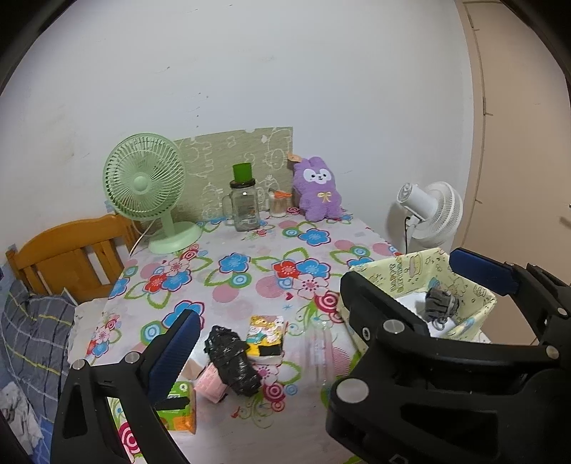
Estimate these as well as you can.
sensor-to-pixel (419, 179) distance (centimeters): 87
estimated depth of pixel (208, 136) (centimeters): 58
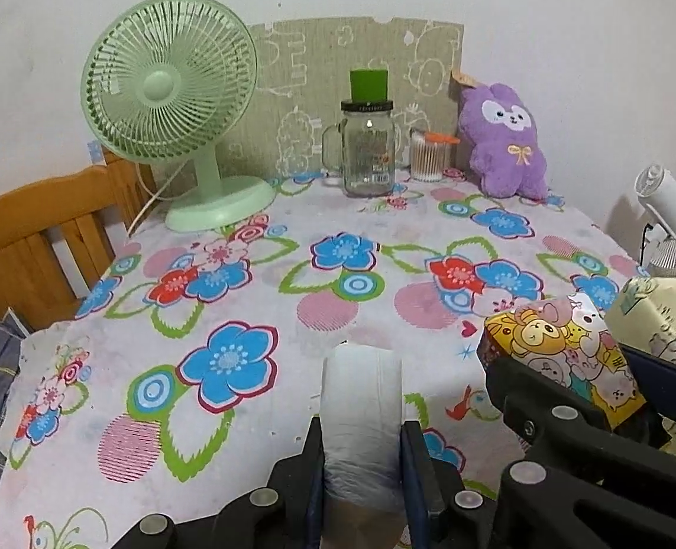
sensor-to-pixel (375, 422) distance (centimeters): 10
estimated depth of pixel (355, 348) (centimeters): 13
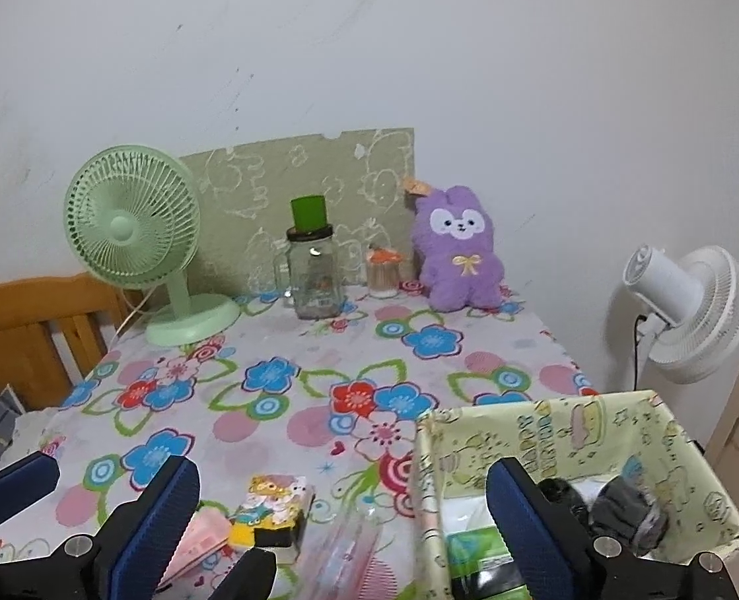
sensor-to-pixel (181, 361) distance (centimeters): 54
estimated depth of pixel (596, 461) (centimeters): 27
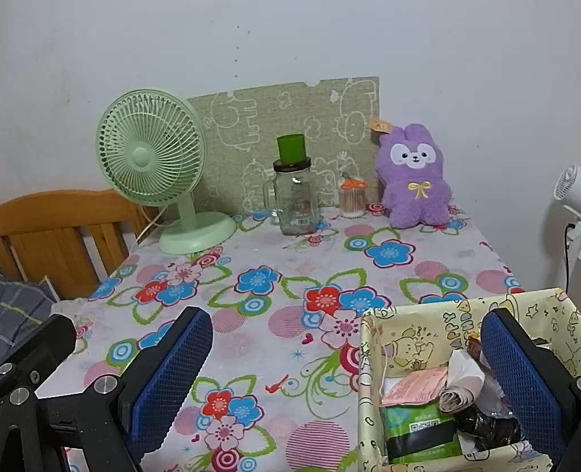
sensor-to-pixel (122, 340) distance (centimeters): 44
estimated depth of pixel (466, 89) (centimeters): 63
